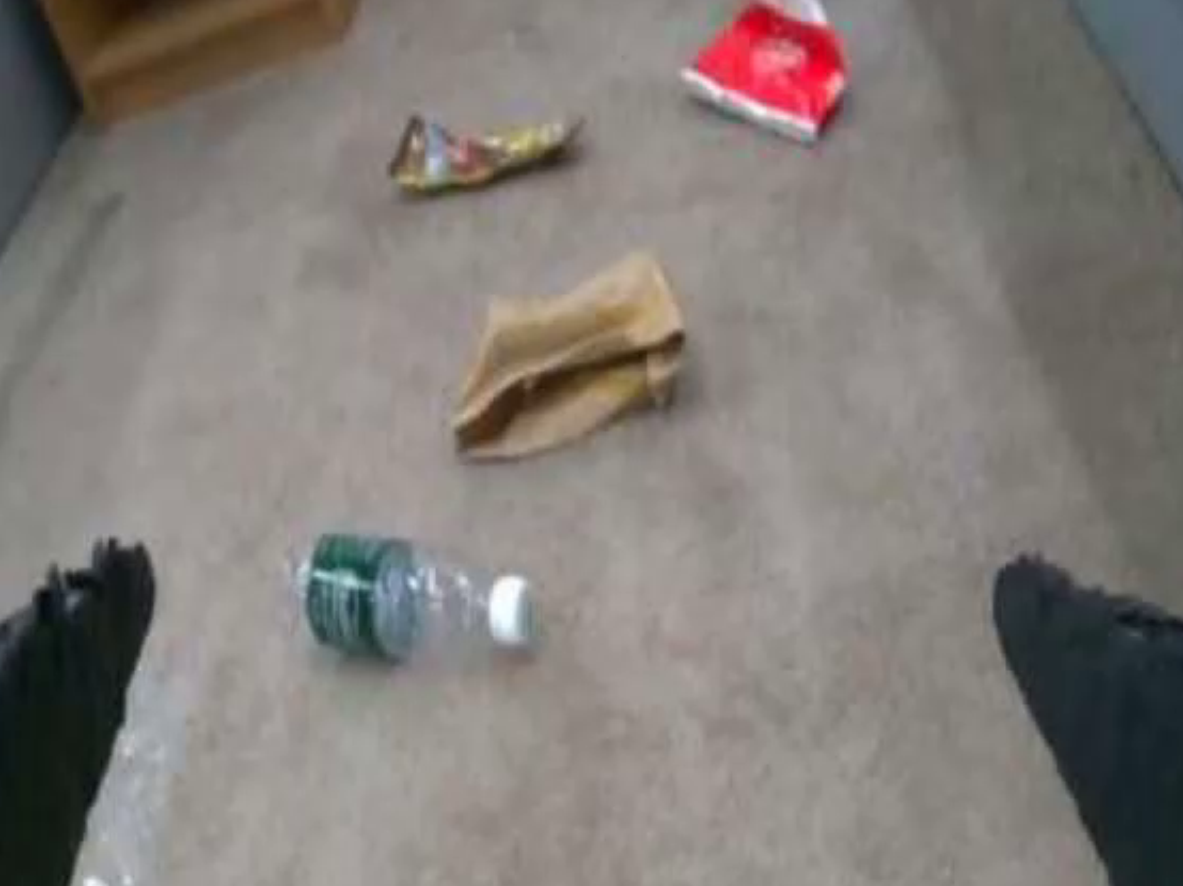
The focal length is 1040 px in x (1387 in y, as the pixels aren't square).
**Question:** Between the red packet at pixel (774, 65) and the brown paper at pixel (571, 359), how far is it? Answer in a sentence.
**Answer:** The estimated distance from the red packet at pixel (774, 65) to the brown paper at pixel (571, 359) is 368 mm.

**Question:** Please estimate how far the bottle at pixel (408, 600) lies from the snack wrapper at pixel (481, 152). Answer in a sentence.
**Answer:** The bottle at pixel (408, 600) and the snack wrapper at pixel (481, 152) are 539 mm apart.

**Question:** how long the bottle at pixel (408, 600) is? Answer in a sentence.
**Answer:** At full length, the bottle at pixel (408, 600) measures close to 161 mm.

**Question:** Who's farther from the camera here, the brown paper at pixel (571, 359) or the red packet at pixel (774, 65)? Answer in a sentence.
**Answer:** Comparing how far the brown paper at pixel (571, 359) and the red packet at pixel (774, 65) are from the camera, the farther is the red packet.

